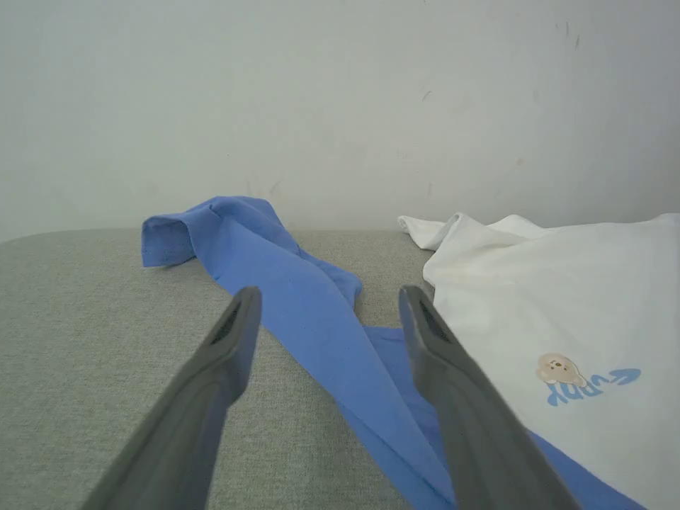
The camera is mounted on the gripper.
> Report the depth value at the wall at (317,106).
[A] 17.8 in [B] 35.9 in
A
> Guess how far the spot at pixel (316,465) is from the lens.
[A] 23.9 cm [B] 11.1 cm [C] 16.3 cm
C
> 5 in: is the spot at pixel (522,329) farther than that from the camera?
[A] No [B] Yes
B
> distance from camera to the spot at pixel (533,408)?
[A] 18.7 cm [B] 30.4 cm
A
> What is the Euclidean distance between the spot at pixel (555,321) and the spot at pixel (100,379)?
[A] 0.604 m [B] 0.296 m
B
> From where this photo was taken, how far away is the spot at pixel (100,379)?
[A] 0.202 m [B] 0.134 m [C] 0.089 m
A
